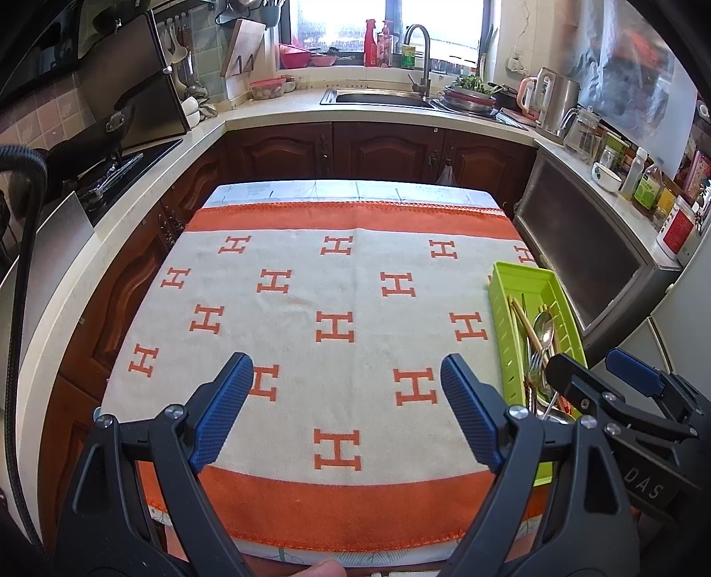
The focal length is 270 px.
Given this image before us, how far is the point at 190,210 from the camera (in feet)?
1.998

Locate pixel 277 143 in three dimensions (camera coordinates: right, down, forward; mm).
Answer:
(-228, -437, 783)

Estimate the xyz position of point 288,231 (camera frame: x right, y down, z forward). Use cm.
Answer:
(-10.3, -8.0, 45.4)

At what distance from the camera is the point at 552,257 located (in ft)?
2.374

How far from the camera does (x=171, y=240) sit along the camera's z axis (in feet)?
1.723

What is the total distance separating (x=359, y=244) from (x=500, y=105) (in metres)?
1.186

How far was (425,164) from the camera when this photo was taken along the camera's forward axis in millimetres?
847

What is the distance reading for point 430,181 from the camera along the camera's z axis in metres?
0.893

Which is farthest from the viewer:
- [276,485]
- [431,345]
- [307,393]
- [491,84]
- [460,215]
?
[491,84]

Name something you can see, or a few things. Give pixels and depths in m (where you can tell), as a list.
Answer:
- bench (275,550)
- sink (377,95): 0.970 m

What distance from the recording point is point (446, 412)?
25.4cm

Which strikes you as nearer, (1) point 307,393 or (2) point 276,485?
(2) point 276,485

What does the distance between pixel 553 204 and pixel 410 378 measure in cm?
82.4

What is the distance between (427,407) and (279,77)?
1368 mm

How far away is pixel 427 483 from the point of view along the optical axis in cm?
20.2

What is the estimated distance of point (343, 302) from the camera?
0.355 m

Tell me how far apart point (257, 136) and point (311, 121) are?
0.185 meters

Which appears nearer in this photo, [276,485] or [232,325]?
[276,485]
